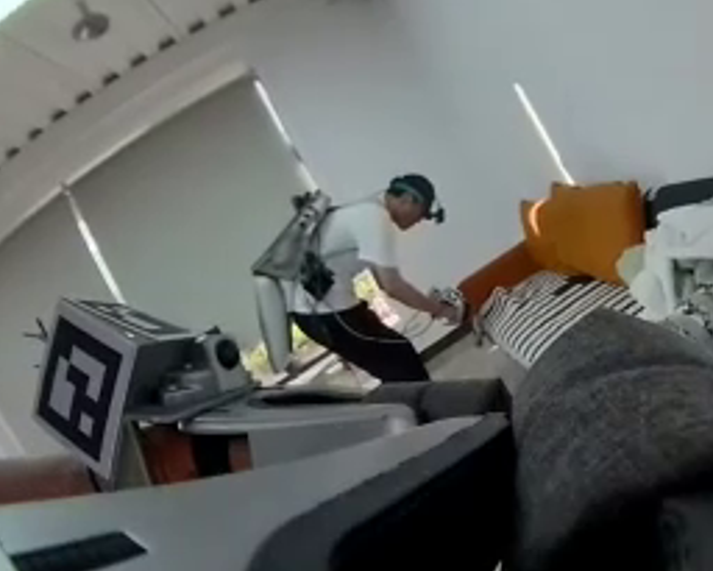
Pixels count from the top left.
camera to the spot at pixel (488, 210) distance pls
111 inches
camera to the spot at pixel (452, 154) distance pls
110 inches
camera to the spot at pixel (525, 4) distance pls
48 inches
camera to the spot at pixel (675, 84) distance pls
31 inches
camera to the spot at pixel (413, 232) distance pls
115 inches
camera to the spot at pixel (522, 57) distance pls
57 inches
